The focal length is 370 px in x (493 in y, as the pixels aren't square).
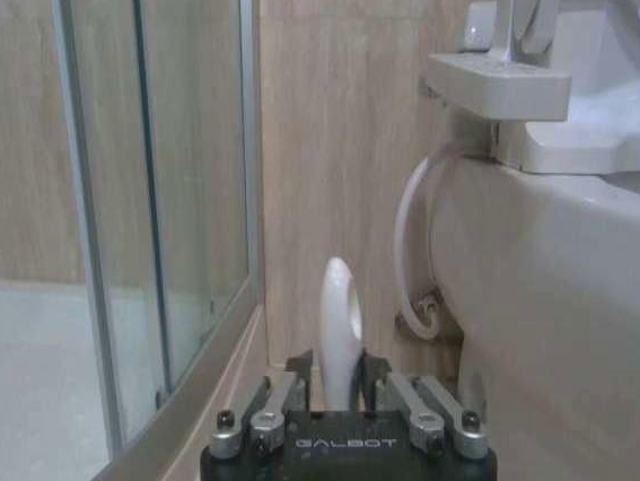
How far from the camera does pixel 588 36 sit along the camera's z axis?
38.8 centimetres

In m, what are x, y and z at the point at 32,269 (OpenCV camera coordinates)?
(-0.687, 0.052, 0.865)

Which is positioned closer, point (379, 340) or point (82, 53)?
point (82, 53)

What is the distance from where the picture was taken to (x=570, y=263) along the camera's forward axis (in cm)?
30.9

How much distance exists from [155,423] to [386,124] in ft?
1.860

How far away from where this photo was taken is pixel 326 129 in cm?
74.1

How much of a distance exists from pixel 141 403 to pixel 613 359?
47.4cm

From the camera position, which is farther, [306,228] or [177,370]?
[306,228]

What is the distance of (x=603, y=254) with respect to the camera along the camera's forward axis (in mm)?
282

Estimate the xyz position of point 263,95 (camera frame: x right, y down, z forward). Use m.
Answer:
(-0.115, -0.220, 0.744)

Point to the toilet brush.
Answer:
[340,306]

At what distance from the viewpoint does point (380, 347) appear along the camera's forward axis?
799 millimetres

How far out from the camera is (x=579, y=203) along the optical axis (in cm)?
30.0

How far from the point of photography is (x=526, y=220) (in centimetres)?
35.5

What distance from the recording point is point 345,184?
2.493 ft

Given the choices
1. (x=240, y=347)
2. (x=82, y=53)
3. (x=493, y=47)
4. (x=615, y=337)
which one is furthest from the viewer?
(x=240, y=347)

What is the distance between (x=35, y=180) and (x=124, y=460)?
66.1 cm

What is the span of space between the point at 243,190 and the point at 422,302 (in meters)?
0.403
